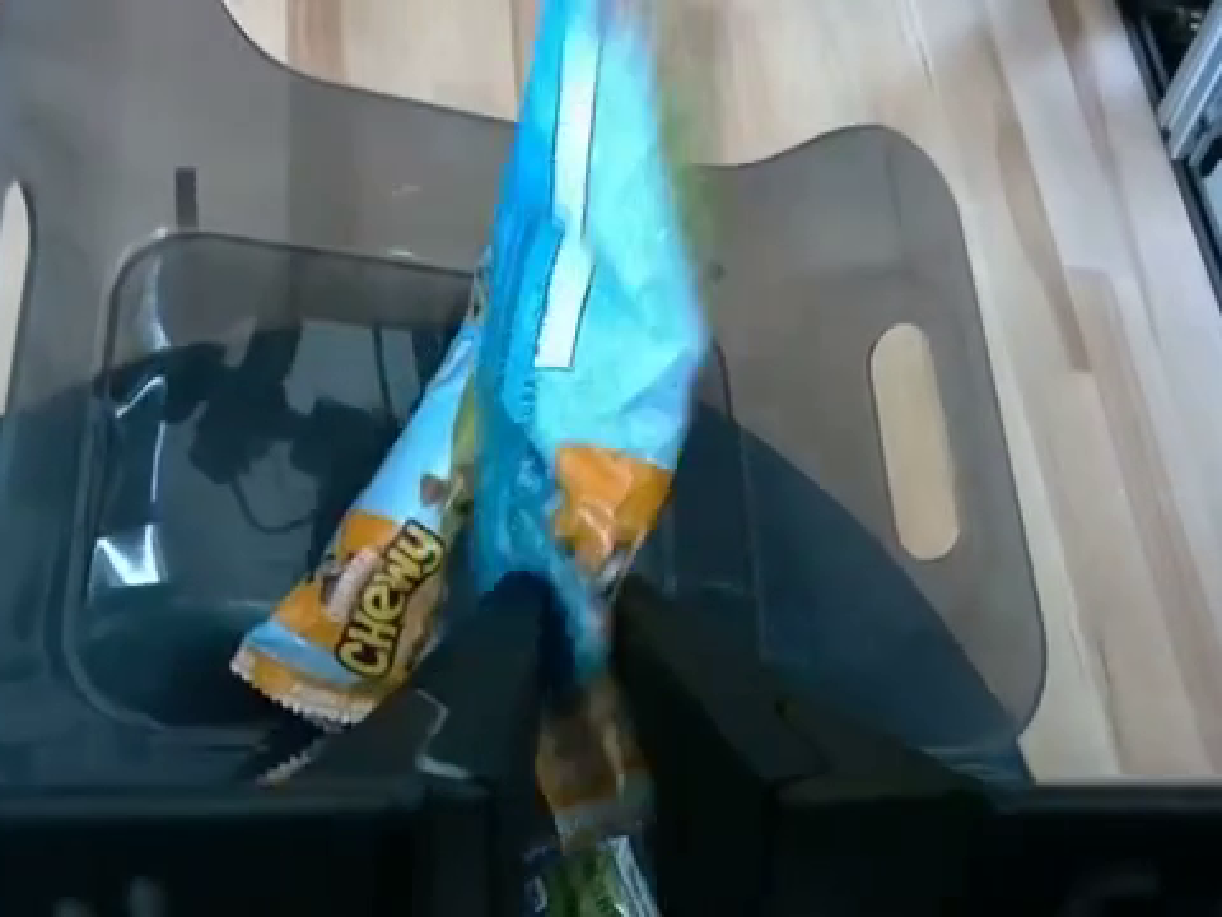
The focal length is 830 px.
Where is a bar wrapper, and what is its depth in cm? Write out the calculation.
Position in the image: (591, 355)
Edge pixels: (478, 412), (686, 432)
Apparent size = sqrt((686 - 478)^2 + (432 - 412)^2) = 209 px
True size ≈ 2.8 cm
Depth = focal length * true size / apparent size = 830 * 2.8 / 209 = 11.1 cm
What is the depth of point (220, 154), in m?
0.182
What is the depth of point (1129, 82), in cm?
39.0
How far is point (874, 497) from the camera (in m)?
0.206
